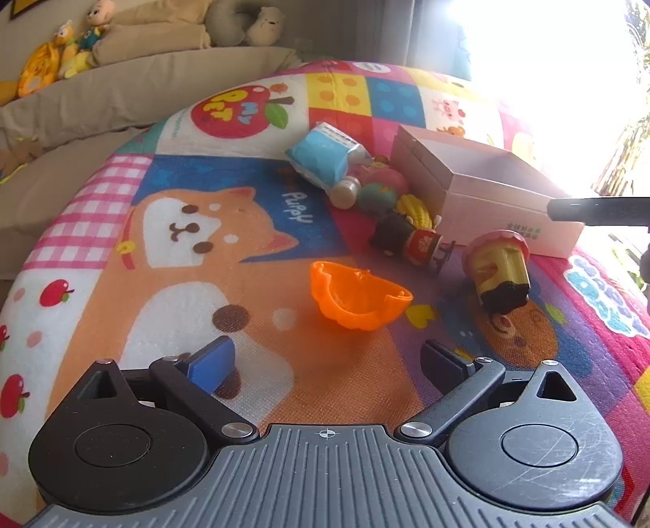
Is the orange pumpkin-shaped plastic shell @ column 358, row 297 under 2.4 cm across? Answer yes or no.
No.
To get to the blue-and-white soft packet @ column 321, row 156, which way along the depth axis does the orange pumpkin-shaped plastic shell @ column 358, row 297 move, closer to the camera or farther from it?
Farther.
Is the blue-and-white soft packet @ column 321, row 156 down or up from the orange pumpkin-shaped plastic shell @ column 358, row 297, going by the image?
Up.
